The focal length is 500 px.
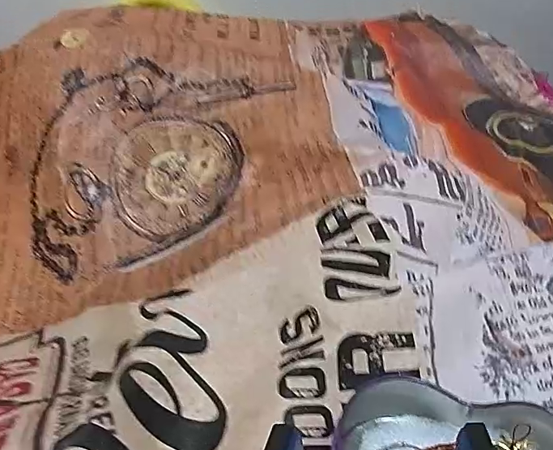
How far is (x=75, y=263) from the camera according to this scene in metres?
0.41

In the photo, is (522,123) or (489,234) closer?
(489,234)

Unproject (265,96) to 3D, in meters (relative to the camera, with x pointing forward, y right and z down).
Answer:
(0.495, -0.014, -0.130)

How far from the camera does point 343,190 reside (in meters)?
0.37

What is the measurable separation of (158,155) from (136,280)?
0.432 feet

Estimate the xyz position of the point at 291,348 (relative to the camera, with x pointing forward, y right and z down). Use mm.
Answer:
(236, 6, 59)

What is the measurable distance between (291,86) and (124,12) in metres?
0.28

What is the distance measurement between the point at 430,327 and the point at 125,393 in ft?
0.50

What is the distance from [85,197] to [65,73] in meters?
0.14

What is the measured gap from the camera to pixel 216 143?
0.47 m

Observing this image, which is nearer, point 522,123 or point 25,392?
point 25,392

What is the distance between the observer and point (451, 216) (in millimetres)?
351

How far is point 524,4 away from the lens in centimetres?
131.0

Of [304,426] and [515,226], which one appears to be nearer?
[304,426]

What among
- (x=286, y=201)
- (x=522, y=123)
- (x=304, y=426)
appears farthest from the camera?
(x=522, y=123)

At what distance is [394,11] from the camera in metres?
1.31

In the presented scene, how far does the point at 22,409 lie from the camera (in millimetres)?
235

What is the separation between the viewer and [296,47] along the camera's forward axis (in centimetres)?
66.9

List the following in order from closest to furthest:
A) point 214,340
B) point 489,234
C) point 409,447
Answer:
1. point 409,447
2. point 214,340
3. point 489,234

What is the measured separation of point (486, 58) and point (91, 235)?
54.9 centimetres

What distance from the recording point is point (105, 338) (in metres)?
0.33

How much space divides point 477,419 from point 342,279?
0.11 metres

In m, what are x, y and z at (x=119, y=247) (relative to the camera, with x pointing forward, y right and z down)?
(0.420, -0.138, 0.015)
